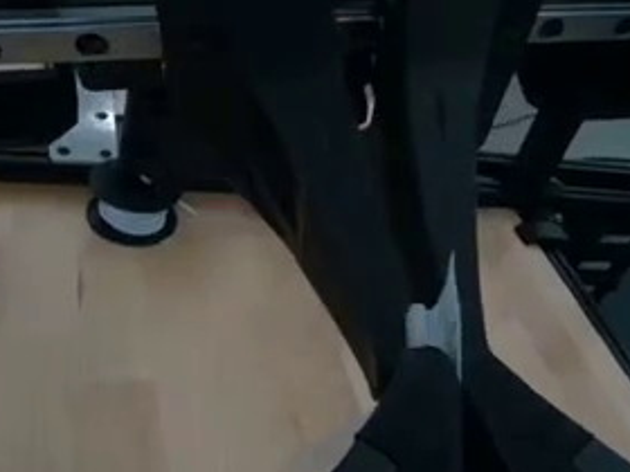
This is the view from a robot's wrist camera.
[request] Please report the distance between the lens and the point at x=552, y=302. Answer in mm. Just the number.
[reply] 632
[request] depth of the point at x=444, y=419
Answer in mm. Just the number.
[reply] 78
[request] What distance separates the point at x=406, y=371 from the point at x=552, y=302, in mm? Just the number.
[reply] 577
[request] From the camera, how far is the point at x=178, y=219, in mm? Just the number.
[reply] 592
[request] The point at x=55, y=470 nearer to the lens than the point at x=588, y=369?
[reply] yes
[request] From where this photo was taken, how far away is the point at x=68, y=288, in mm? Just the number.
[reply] 507
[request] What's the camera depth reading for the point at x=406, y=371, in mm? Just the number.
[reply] 92
